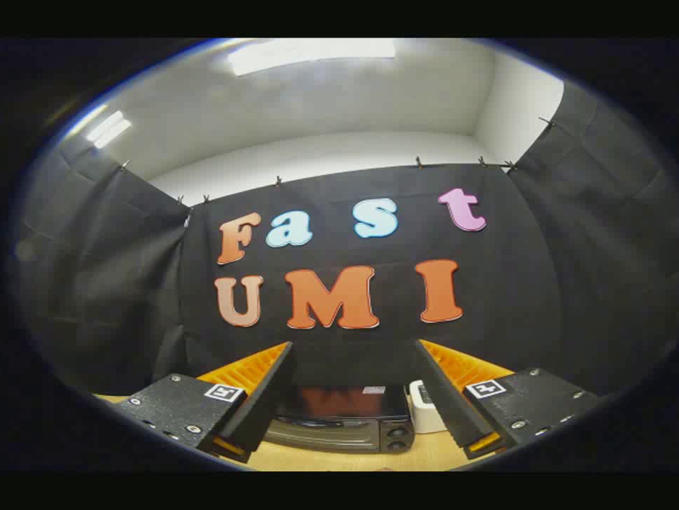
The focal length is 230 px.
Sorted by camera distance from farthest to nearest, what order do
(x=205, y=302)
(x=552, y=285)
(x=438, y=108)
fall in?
(x=438, y=108)
(x=205, y=302)
(x=552, y=285)

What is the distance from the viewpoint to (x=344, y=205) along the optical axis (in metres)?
1.17

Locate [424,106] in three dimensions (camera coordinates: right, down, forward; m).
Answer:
(0.777, -1.664, 1.682)

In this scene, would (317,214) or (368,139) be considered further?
(368,139)

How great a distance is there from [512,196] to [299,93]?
6.278 feet

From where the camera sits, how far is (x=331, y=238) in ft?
3.67

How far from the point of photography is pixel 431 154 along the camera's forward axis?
6.098 ft

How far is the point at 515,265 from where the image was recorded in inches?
34.13

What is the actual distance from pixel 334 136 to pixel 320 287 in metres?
1.83

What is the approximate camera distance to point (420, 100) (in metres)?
1.61

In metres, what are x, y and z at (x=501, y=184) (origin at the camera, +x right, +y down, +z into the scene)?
(0.896, -0.468, 1.006)

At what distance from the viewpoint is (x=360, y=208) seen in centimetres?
114.1

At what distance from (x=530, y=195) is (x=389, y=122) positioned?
1.64 m

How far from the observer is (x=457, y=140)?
6.304ft

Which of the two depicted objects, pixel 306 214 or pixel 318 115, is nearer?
pixel 306 214

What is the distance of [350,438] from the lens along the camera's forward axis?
13.55 inches

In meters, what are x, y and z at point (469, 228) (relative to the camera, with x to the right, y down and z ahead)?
(0.631, -0.155, 0.995)

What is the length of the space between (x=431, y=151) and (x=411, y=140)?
0.25 meters

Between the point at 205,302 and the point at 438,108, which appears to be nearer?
the point at 205,302

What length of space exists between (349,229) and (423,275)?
0.43 meters

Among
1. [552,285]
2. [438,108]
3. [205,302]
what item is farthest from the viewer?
[438,108]

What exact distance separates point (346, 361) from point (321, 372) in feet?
0.43

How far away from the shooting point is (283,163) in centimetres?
195.5
